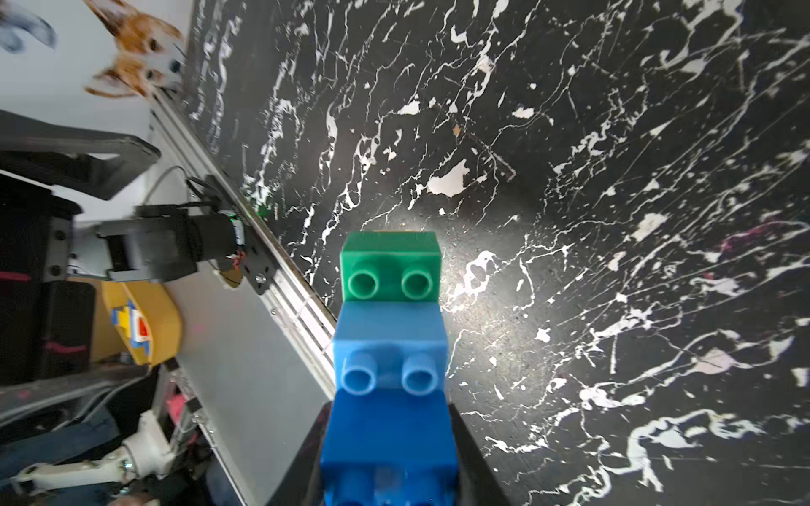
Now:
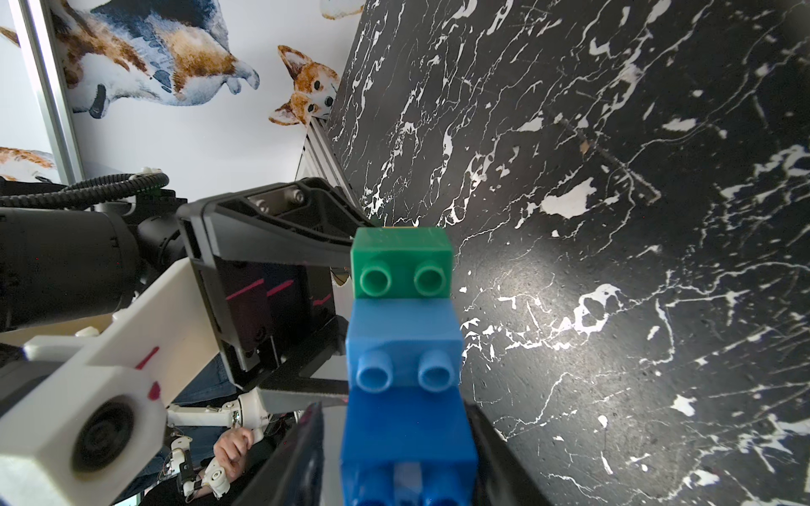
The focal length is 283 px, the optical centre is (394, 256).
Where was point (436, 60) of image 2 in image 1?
[304, 29]
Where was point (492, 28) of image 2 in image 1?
[359, 1]
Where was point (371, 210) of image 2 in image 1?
[257, 200]
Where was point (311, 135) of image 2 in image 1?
[158, 110]
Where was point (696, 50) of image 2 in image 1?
[529, 48]
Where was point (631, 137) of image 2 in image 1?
[490, 122]
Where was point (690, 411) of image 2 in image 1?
[547, 338]
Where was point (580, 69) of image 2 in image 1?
[445, 55]
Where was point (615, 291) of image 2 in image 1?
[492, 256]
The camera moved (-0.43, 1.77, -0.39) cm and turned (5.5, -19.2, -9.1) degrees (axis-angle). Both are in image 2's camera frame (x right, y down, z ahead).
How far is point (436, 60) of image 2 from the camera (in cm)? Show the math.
Same point in image 1: (304, 29)
Lens distortion: small, but non-square pixels can throw off triangulation
Depth by eye ≈ 34.9 cm
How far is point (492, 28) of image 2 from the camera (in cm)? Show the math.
Same point in image 1: (359, 1)
Lens distortion: small, but non-square pixels can throw off triangulation
Depth by eye ≈ 28.7 cm
